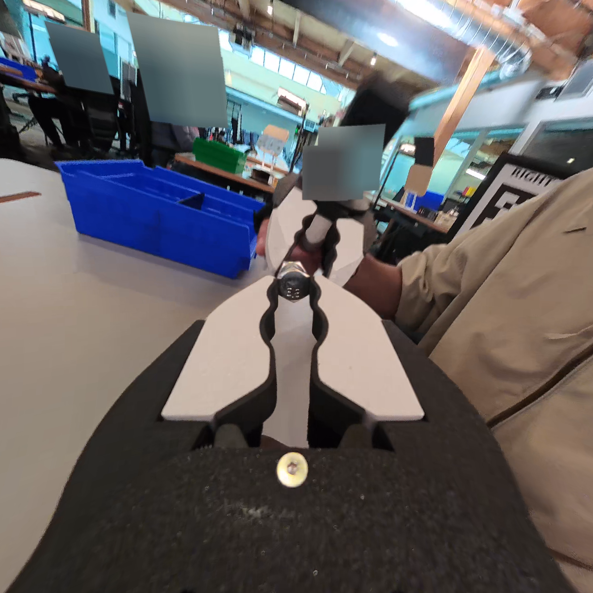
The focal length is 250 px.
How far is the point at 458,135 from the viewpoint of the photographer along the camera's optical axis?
466.4 cm

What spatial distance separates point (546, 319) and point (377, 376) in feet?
1.074

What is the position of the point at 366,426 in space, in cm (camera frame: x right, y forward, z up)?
(1.7, 6.2, -3.2)

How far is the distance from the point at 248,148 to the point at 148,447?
3.213 metres

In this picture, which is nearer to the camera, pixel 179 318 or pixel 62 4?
pixel 179 318

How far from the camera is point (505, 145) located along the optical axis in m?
4.223

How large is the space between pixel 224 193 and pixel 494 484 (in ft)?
1.986

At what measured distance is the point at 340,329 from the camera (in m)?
0.090

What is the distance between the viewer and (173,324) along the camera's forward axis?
30.3 centimetres

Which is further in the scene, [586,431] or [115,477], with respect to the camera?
[586,431]

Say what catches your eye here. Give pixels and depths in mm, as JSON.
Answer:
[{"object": "grey table", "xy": [80, 321], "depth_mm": 264}, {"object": "bolt", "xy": [292, 284], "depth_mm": 131}, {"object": "blue bin", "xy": [154, 215], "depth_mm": 379}]

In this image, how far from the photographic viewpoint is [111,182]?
0.354 m

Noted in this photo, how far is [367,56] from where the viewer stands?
16.398 feet

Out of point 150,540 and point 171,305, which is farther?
point 171,305

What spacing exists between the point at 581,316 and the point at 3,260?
0.650m

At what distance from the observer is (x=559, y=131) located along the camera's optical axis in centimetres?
324.3

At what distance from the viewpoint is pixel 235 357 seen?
7.9 cm

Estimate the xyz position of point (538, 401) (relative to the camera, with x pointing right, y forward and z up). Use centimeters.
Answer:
(25.6, 26.3, -11.2)
